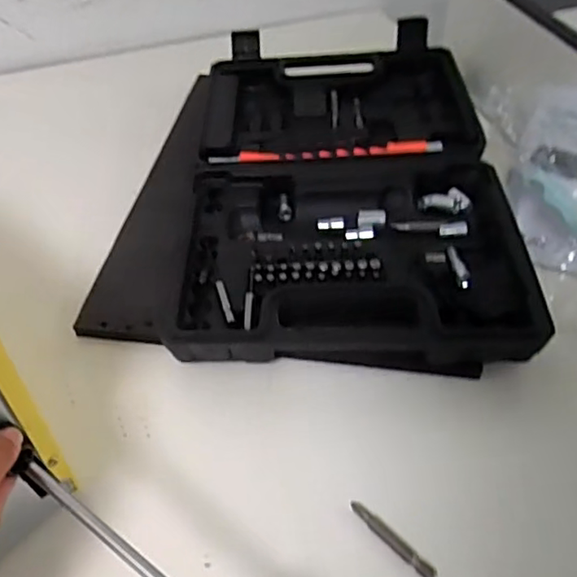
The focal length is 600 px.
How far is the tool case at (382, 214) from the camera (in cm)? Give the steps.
Endpoints: (160, 324), (554, 327)
Real span: about 29.4 cm
Span in pixels = sqrt((554 - 160)^2 + (327 - 324)^2) = 394 px
Distance from the camera = focal length * real span / span in pixels = 600 * 29.4 / 394 = 44.8 cm
